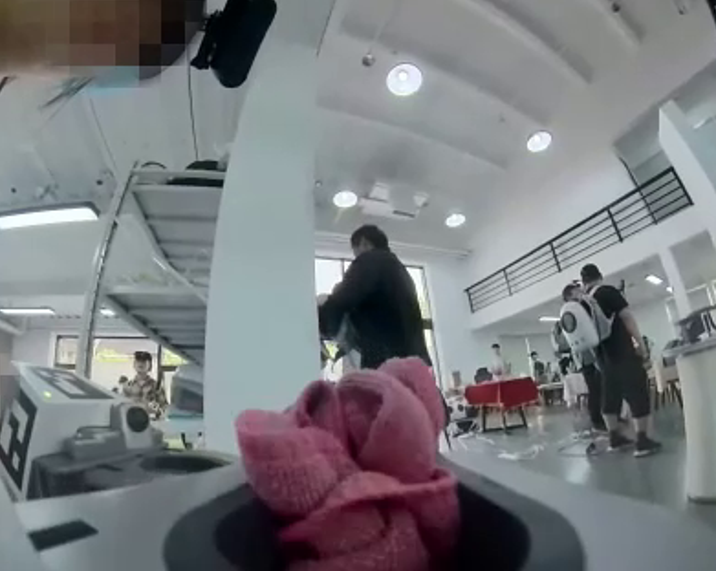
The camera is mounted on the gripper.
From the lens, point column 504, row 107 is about 4.7 m away.
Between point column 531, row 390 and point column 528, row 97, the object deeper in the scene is point column 528, row 97.
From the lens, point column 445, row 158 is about 6.0 m away.
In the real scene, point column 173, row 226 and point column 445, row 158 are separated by 6.2 m, point to point.
